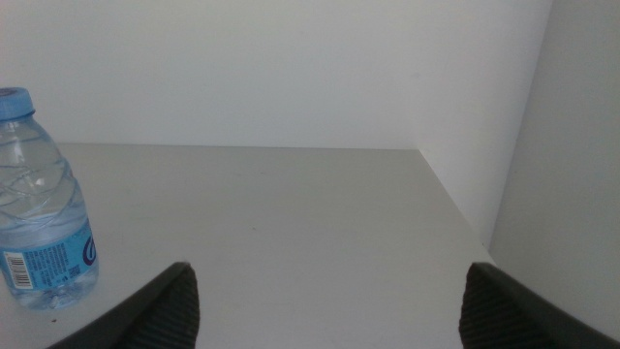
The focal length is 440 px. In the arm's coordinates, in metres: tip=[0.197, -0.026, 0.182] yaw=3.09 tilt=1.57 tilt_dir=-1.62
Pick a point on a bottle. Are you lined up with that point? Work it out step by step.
Bottle: at (48, 252)
Going straight down, the gripper lands: below the picture
Error right in the picture ≈ -0.191 m
Error up in the picture ≈ 0.170 m
Picture right, in the arm's axes = (cos(yaw), sin(yaw)) = (cos(3.09), sin(3.09)) = (-0.999, 0.052)
Picture up, in the arm's axes = (-sin(yaw), cos(yaw)) = (-0.052, -0.999)
Move = error right × picture right + error up × picture up = -0.191 × (-0.999, 0.052) + 0.170 × (-0.052, -0.999) = (0.182, -0.180) m
New position = tip + move = (0.197, -0.026) + (0.182, -0.180) = (0.379, -0.206) m
Distance to move = √(0.182² + (-0.180)²) = 0.256 m
Lined up (within 0.02 m)? 0.256 ≥ 0.02, so no
